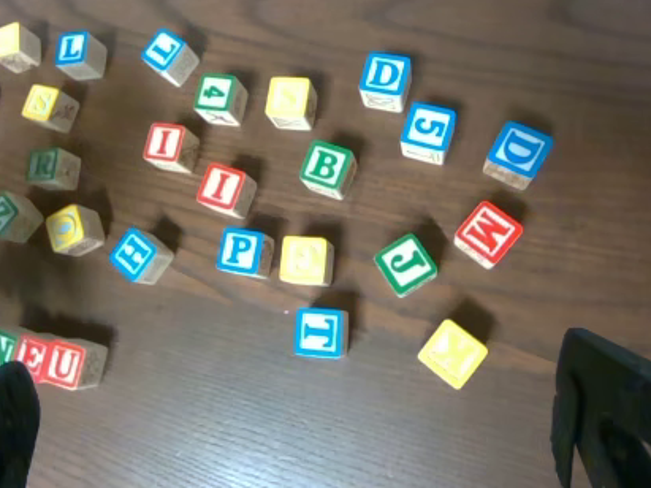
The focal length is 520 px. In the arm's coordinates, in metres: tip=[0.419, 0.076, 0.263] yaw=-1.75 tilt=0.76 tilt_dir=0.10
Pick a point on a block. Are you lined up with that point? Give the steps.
Block: at (517, 156)
Going straight down, the gripper lands at: (383, 367)
Error right in the image ≈ 0.092 m
Error up in the image ≈ 0.127 m
Image right, in the arm's axes = (cos(yaw), sin(yaw)) = (cos(-1.75), sin(-1.75)) = (-0.178, -0.984)
Image up, in the arm's axes = (-sin(yaw), cos(yaw)) = (0.984, -0.178)
Move = error right · image right + error up · image up = 0.092 · (-0.178, -0.984) + 0.127 · (0.984, -0.178) = (0.109, -0.113) m
Target = tip + move = (0.419, 0.076) + (0.109, -0.113) = (0.528, -0.037) m
Length of the move = √(0.109² + (-0.113)²) = 0.157 m
Lined up (within 0.02 m)? 0.157 ≥ 0.02, so no
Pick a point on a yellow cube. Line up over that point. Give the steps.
Yellow cube: at (453, 352)
Going straight down, the gripper lands at: (383, 367)
Error right in the image ≈ 0.044 m
Error up in the image ≈ 0.009 m
Image right, in the arm's axes = (cos(yaw), sin(yaw)) = (cos(-1.75), sin(-1.75)) = (-0.178, -0.984)
Image up, in the arm's axes = (-sin(yaw), cos(yaw)) = (0.984, -0.178)
Move = error right · image right + error up · image up = 0.044 · (-0.178, -0.984) + 0.009 · (0.984, -0.178) = (0.001, -0.045) m
Target = tip + move = (0.419, 0.076) + (0.001, -0.045) = (0.420, 0.031) m
Length of the move = √(0.001² + (-0.045)²) = 0.045 m
Lined up before moving (within 0.02 m)? 0.045 ≥ 0.02, so no
